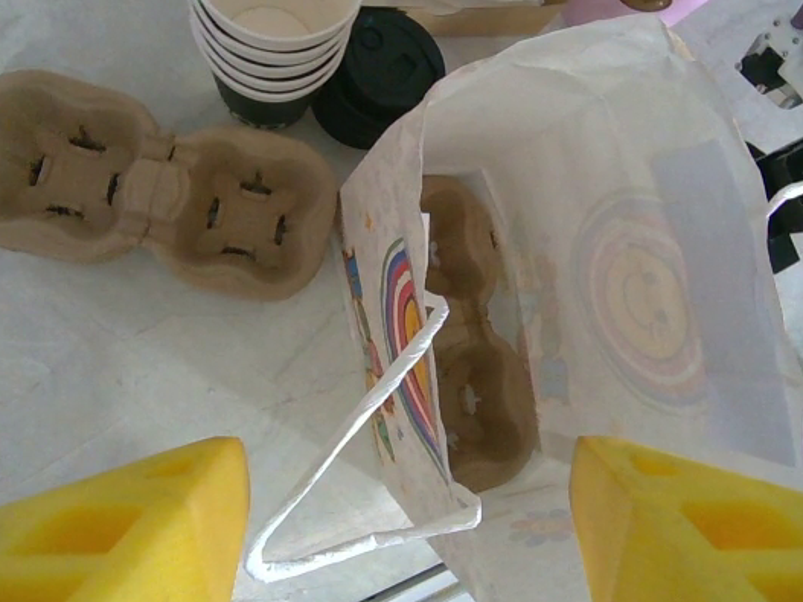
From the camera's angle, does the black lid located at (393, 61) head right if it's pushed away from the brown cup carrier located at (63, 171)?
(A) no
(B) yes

B

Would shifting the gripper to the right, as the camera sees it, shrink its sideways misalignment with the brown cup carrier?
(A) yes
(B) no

B

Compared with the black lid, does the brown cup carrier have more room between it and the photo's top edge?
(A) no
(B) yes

B

